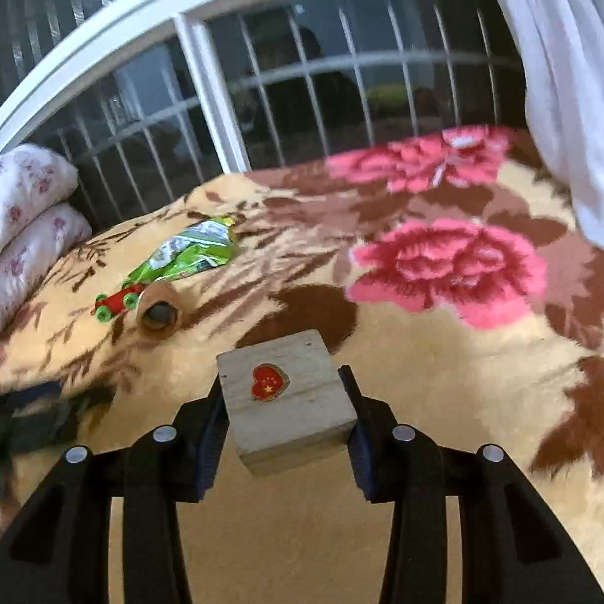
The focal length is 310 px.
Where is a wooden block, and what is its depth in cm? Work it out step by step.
Location: (287, 400)
Opposite edges: (229, 418), (342, 384)
Size in pixels = sqrt((342 - 229)^2 + (418 - 384)^2) = 118 px
Actual size: about 3.5 cm
Depth = focal length * actual size / size in pixels = 310 * 3.5 / 118 = 9.2 cm
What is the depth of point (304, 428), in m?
0.080
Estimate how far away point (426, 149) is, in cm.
46.7
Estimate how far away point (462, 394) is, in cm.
16.6
